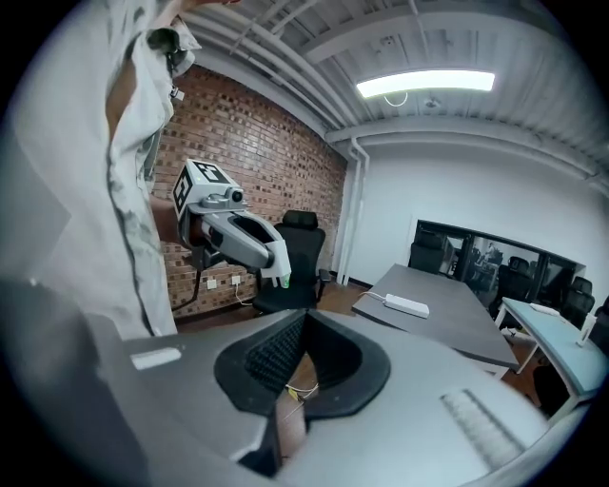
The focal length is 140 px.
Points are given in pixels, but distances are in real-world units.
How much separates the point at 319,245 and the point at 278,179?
32.18 inches

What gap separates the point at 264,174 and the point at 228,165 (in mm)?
352

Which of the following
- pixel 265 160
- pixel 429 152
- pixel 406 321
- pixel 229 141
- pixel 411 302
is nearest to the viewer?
pixel 406 321

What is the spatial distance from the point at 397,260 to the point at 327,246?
3.682 feet

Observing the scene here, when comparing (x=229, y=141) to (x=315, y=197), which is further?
(x=315, y=197)

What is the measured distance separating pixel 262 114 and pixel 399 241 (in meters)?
2.311

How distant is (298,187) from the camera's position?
166.2 cm

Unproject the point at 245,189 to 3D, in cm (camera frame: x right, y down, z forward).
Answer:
(-54.0, -45.9, 119.8)

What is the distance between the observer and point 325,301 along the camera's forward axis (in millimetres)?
1712

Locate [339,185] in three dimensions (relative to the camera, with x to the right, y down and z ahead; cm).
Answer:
(56.3, -93.5, 233.0)

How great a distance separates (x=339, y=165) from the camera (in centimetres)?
221.8

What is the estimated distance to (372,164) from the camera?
2081mm

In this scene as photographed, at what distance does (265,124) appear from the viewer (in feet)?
3.769

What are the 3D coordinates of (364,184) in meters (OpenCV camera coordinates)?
(0.900, -0.870, 2.032)

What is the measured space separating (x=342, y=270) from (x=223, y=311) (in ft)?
5.808

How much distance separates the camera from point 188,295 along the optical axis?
3.194 ft

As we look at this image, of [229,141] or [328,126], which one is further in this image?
[328,126]

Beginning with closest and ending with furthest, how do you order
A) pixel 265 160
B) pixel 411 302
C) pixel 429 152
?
pixel 411 302 → pixel 265 160 → pixel 429 152

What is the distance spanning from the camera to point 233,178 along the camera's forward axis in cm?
109.1

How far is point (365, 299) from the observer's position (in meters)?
0.617

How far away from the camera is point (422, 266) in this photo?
1606mm

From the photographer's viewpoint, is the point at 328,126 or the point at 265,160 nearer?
the point at 265,160

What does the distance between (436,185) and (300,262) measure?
214.2cm
